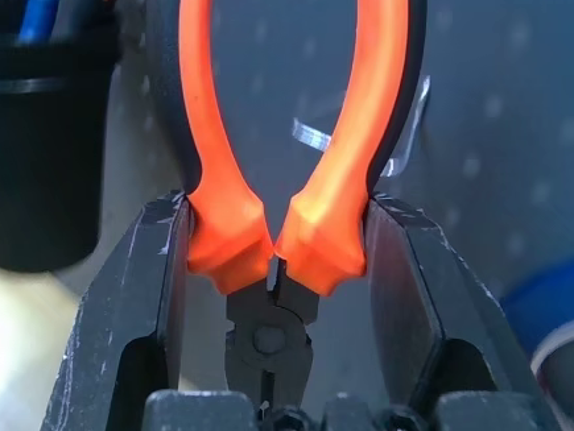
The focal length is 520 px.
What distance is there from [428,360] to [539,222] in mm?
140

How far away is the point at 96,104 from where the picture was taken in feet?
0.70

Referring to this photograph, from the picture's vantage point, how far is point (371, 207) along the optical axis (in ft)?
0.39

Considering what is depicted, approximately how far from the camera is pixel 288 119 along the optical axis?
0.25m

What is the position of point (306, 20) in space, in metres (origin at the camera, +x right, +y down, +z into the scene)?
(0.008, -0.083, 0.218)

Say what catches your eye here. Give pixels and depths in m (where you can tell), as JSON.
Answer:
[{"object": "metal hook", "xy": [323, 139]}, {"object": "orange-and-black-handled pliers", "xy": [326, 226], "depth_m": 0.116}]

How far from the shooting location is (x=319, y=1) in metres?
0.21

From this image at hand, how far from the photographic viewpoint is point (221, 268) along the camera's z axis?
12.2 cm

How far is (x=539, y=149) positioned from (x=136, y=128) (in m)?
0.23

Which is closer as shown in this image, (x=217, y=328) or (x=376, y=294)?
(x=376, y=294)

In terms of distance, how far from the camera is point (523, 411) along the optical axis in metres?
0.07

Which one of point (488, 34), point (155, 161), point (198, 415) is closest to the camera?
point (198, 415)

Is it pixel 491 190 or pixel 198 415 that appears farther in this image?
pixel 491 190

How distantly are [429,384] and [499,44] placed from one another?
0.445 feet

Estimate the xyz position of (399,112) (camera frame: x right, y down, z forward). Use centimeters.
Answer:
(2.4, -2.2, 11.3)

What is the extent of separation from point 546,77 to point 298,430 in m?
0.16

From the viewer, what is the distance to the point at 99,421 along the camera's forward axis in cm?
6.5

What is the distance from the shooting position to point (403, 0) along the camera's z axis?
10.5 cm
